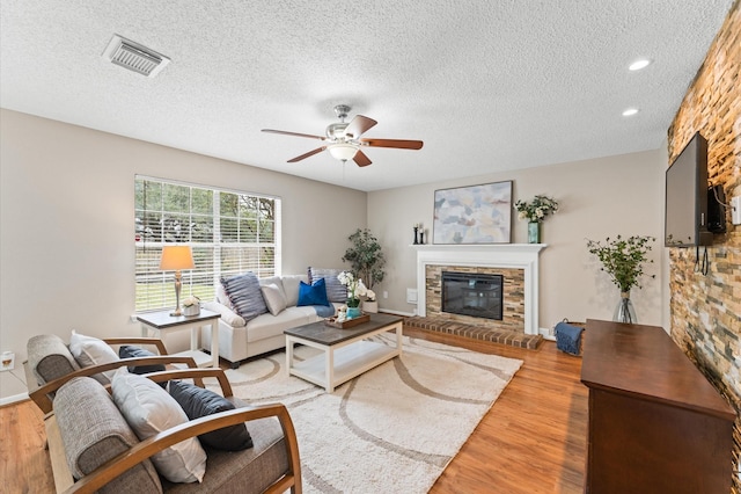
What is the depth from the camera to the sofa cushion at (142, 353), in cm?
203.1
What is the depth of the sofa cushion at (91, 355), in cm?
180.5
